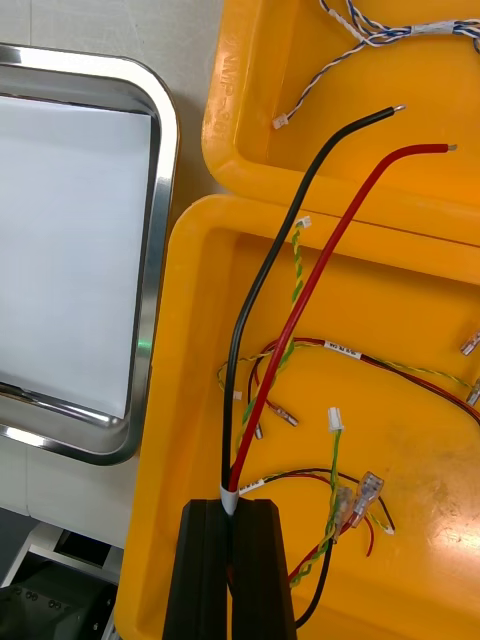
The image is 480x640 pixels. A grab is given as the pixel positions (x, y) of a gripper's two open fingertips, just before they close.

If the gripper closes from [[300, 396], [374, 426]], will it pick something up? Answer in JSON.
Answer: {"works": true}

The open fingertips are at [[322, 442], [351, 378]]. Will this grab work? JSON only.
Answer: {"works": false, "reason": "slips"}

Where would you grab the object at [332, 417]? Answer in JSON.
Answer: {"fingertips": [[298, 418], [372, 423]]}

